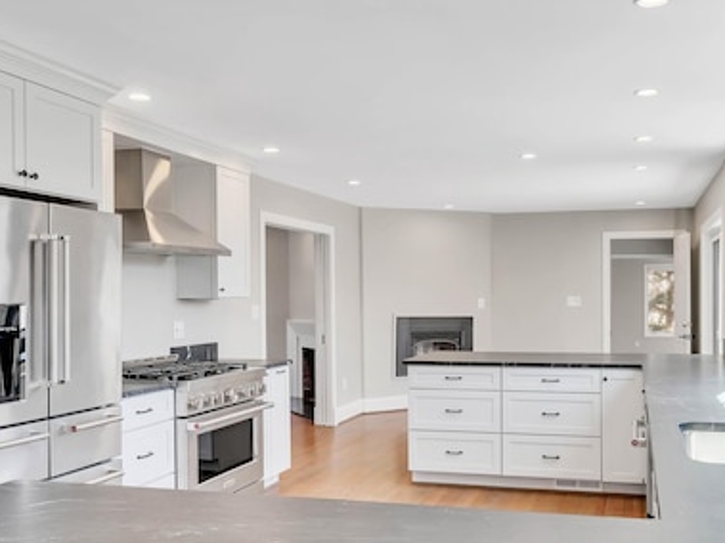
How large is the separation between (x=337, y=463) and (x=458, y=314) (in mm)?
3188

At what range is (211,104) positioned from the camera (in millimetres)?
3860

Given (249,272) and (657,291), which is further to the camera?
(657,291)

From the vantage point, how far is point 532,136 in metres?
4.51

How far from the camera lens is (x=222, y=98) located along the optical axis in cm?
374

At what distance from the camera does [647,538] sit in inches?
42.7

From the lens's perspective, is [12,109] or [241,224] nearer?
[12,109]

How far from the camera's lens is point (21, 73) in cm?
317

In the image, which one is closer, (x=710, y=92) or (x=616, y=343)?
(x=710, y=92)

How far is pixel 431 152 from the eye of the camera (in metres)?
5.04

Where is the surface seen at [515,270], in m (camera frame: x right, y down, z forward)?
(1.79, -0.01, 8.36)

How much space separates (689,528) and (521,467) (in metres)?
3.57

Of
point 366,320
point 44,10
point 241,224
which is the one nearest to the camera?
point 44,10

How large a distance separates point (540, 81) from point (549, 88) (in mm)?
141

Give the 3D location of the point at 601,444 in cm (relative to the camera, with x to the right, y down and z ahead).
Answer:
(151, 109, 442)

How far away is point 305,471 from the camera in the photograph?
17.3 ft

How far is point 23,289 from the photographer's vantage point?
3.05 m

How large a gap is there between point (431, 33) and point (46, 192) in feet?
5.89

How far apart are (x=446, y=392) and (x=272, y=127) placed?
2.00 metres

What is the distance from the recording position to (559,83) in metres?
3.36

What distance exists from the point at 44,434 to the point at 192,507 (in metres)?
2.01

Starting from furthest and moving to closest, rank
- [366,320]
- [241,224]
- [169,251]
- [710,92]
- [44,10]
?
[366,320], [241,224], [169,251], [710,92], [44,10]

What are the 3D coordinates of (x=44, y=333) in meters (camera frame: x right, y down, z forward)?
(-1.30, 0.26, 3.13)
